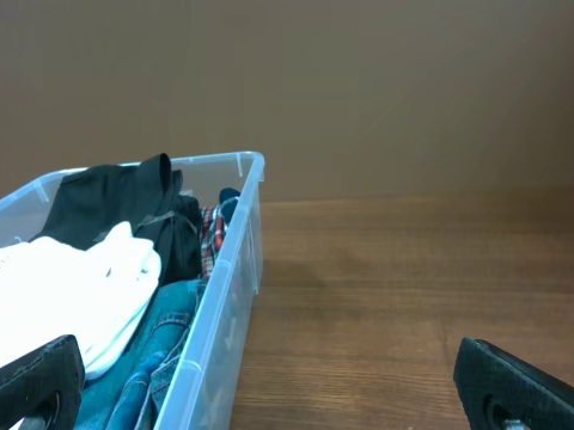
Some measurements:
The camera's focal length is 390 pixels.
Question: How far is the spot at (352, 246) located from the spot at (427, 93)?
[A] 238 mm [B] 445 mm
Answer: [A] 238 mm

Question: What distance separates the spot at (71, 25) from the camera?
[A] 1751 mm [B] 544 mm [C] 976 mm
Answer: [B] 544 mm

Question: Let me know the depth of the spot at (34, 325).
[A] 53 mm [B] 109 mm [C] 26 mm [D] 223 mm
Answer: [D] 223 mm

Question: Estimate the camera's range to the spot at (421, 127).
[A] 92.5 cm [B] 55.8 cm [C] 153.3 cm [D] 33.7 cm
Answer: [B] 55.8 cm

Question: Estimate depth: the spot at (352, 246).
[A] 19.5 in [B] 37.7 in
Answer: [A] 19.5 in

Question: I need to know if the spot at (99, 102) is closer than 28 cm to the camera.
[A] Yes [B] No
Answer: [B] No

